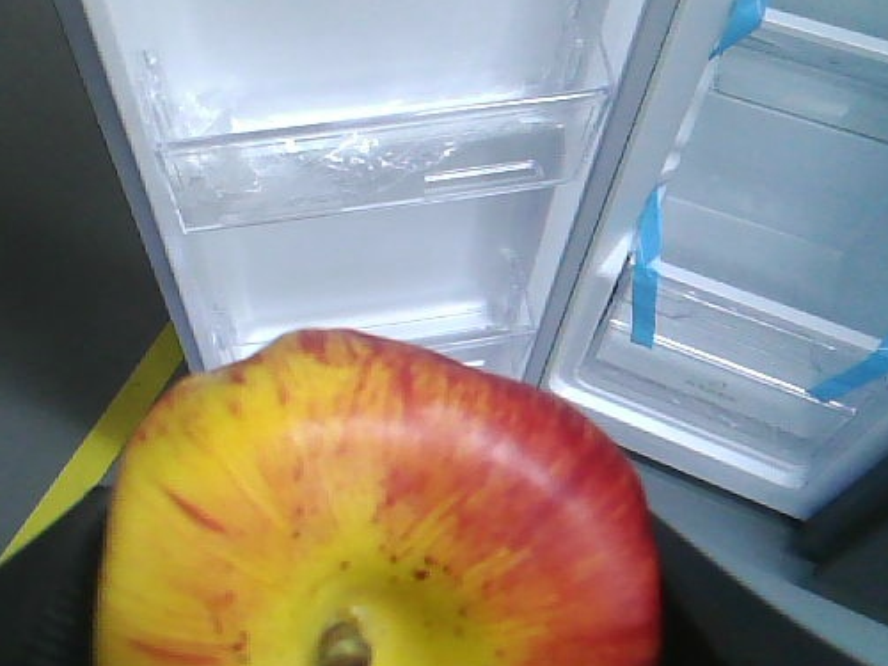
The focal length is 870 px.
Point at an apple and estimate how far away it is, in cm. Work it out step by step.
Position in the image: (380, 576)
Opposite edges: (103, 559), (656, 559)
Apparent size = 656 - 103 = 553 px
Actual size ~ 5.9 cm
Distance from the camera = focal length * actual size / apparent size = 870 * 5.9 / 553 = 9.3 cm
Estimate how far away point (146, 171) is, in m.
0.585
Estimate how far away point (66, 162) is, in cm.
158.1
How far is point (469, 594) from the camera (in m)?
0.094
